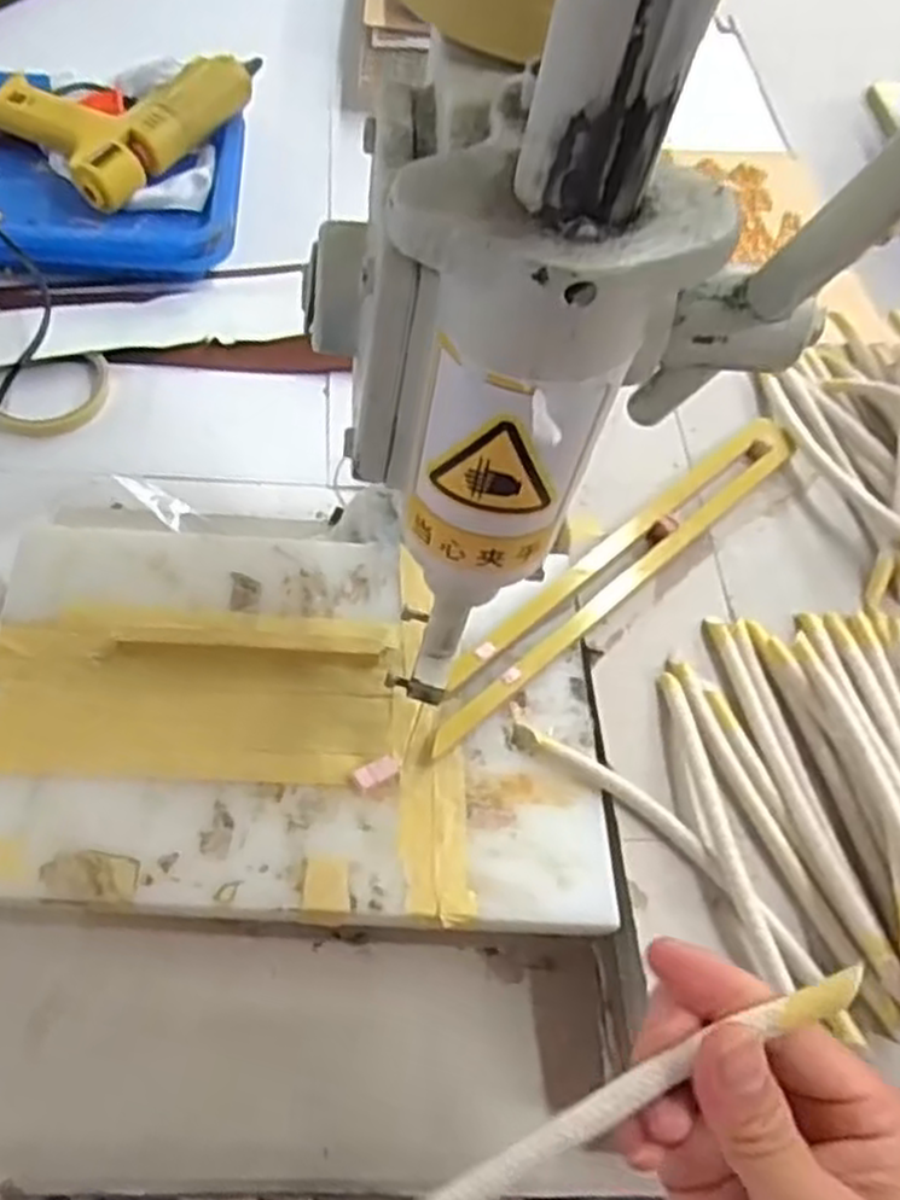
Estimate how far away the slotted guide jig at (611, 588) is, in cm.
50.5
